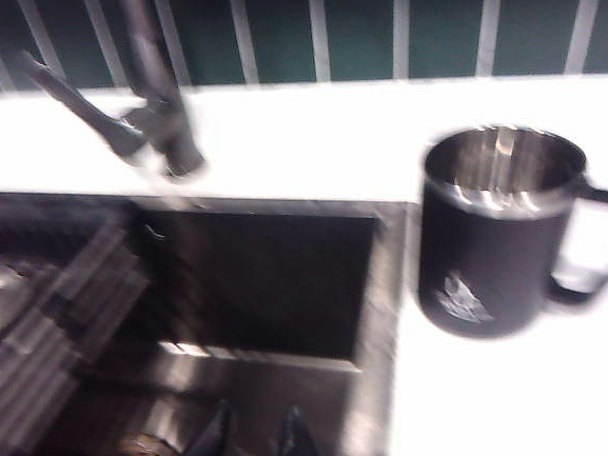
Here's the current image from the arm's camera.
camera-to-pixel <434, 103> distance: 18.5 in
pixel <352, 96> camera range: 19.1 in
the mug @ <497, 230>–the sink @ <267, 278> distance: 10.8 in
